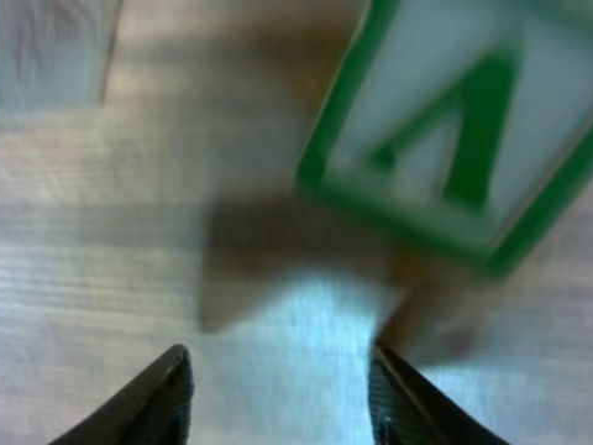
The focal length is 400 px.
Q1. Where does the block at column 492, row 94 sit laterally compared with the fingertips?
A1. right: 1.4in

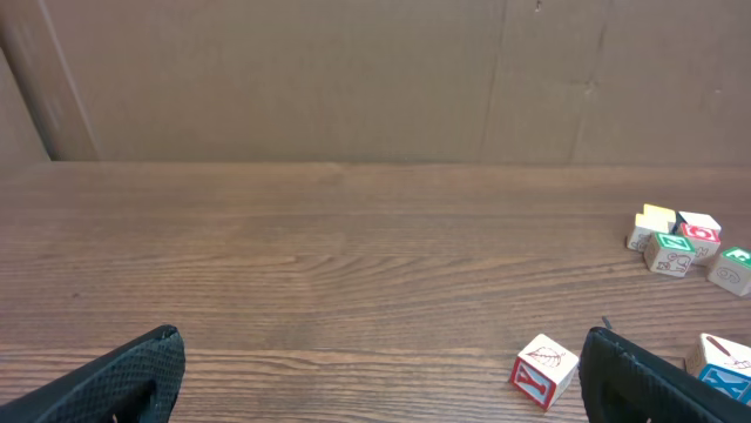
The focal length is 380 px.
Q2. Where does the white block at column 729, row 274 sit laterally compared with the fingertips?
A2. right: 13.3in

